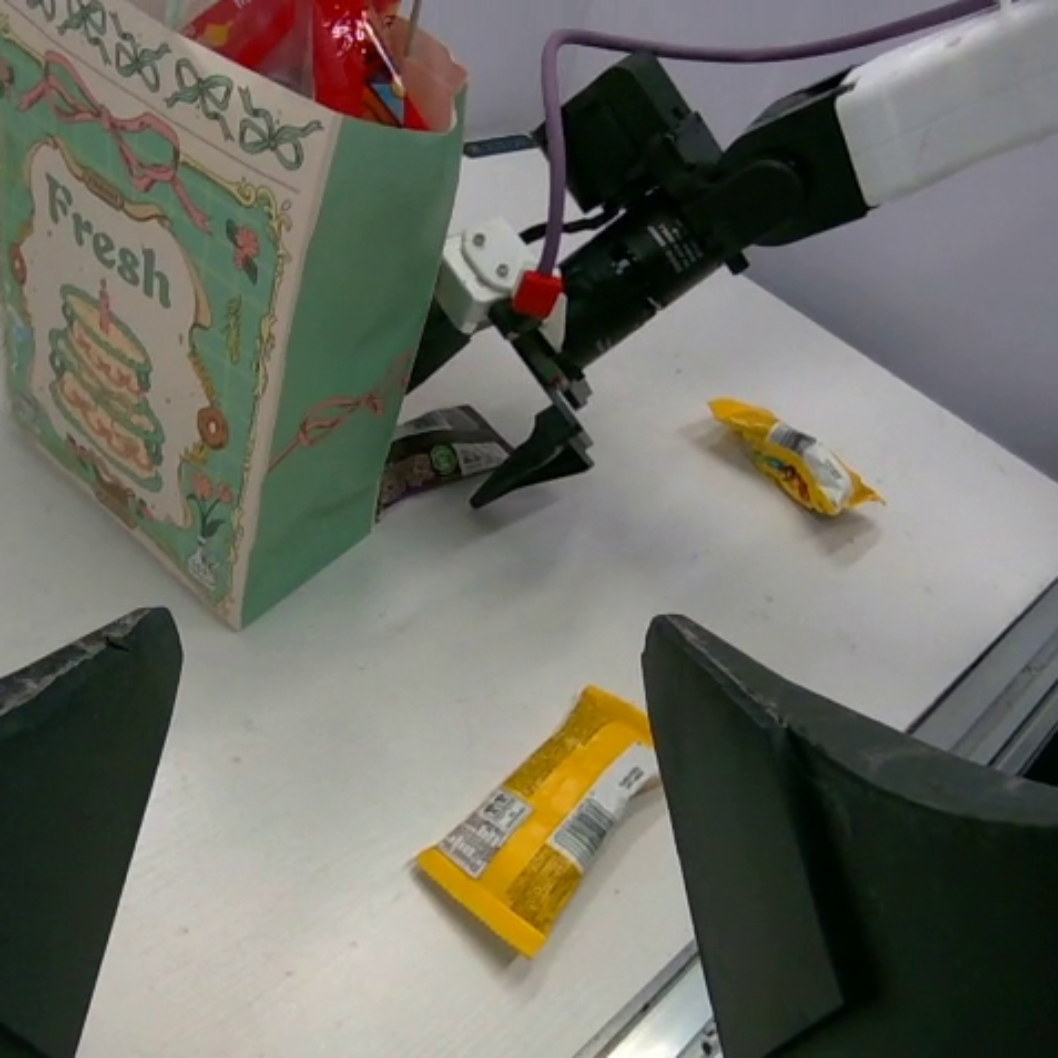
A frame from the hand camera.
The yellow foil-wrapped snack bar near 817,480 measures 1.5 inches across.
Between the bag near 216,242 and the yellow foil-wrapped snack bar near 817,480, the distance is 17.2 inches.
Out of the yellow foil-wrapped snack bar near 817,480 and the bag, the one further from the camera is the yellow foil-wrapped snack bar.
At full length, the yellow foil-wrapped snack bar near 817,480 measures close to 4.6 inches.
